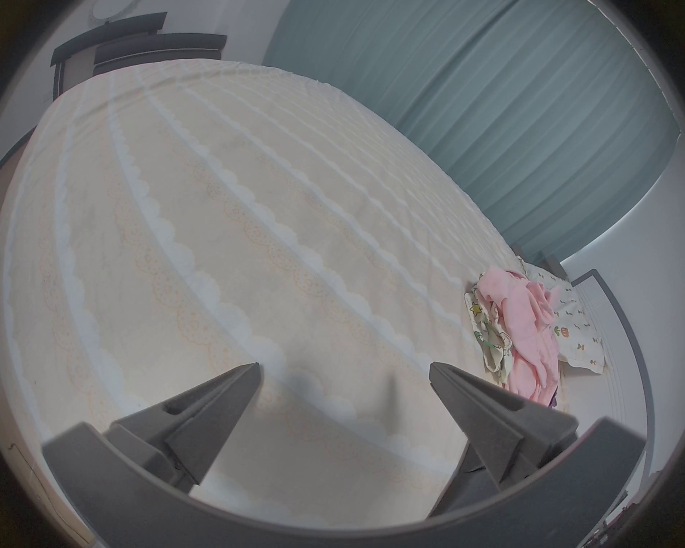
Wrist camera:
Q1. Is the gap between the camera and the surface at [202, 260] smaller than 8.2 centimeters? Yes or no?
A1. No

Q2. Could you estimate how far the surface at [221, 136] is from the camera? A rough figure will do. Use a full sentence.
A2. The surface at [221, 136] lies at roughly 18 centimeters from the camera.

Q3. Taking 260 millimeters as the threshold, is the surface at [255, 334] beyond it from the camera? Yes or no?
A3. No

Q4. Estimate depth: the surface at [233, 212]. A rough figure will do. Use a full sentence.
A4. The surface at [233, 212] lies at roughly 14 centimeters from the camera.

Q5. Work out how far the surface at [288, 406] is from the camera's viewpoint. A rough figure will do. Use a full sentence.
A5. The depth of the surface at [288, 406] is 9 centimeters.

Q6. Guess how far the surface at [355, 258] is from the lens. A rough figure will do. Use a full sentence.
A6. Relative to the camera, the surface at [355, 258] sits at a depth of 18 centimeters.

